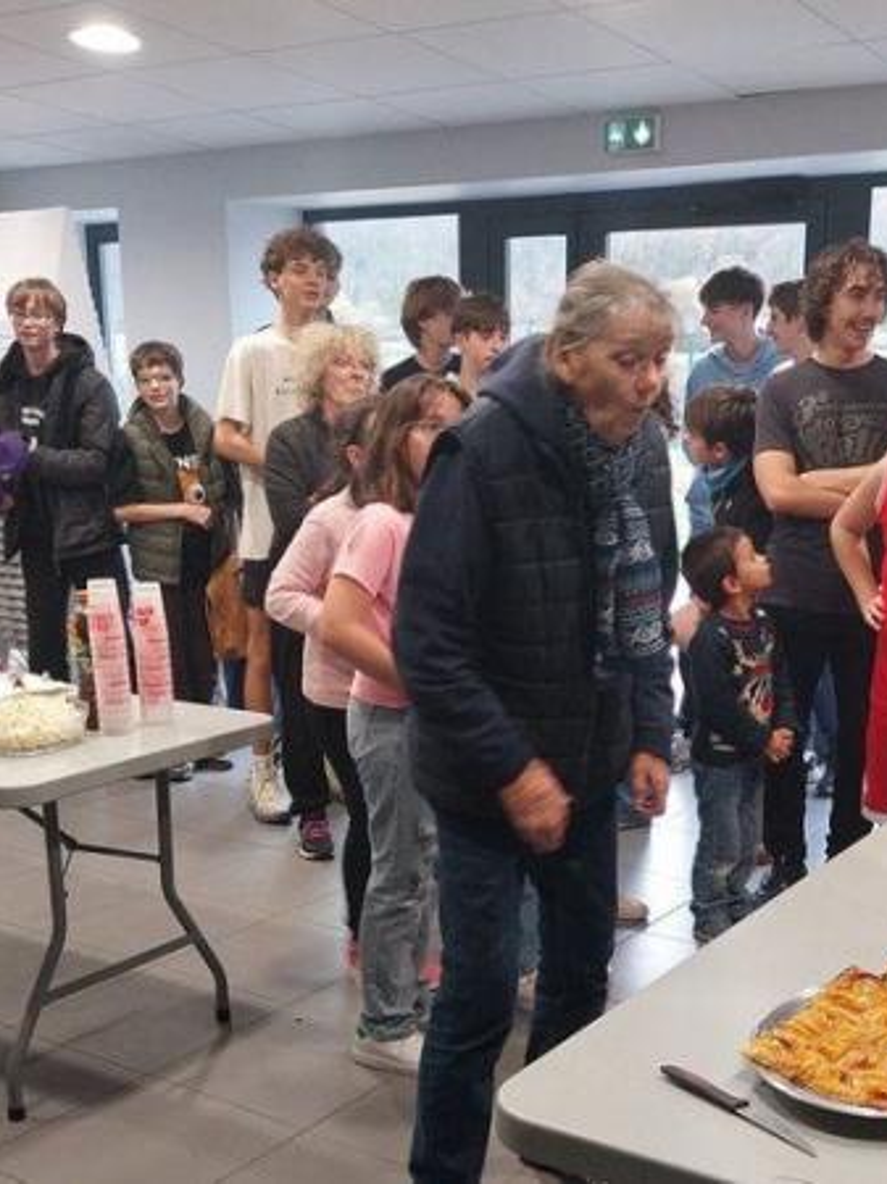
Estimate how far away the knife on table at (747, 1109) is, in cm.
101.0
